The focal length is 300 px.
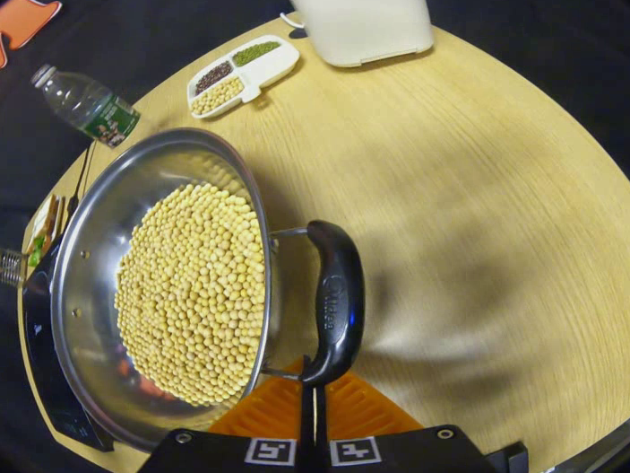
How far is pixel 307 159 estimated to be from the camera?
229 mm

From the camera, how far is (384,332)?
0.160 meters

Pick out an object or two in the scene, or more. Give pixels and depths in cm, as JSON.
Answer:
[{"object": "white divided dish", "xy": [242, 74], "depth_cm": 30.3}, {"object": "pot", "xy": [93, 284], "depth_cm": 23.9}, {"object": "table", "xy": [470, 204], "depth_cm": 17.1}]

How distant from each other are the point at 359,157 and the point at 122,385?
0.300 m

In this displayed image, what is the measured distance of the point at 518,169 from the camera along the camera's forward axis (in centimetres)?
16.7

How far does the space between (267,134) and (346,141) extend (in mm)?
80

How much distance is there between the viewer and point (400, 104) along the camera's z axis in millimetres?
221

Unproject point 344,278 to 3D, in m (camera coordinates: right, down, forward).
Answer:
(0.010, 0.016, 0.100)

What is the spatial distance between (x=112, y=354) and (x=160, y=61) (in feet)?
1.959

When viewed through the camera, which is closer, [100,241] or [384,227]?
[384,227]

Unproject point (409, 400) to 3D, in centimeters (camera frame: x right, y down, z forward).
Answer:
(5.6, 10.5, 13.8)

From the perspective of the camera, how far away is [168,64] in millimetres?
455

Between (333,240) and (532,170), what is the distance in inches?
6.56

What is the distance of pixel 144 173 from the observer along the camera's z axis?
232 millimetres

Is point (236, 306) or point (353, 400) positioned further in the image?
point (236, 306)

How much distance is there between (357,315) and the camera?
0.097m

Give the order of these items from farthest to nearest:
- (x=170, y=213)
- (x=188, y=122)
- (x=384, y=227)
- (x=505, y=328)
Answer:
1. (x=188, y=122)
2. (x=170, y=213)
3. (x=384, y=227)
4. (x=505, y=328)

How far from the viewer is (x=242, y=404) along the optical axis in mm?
90
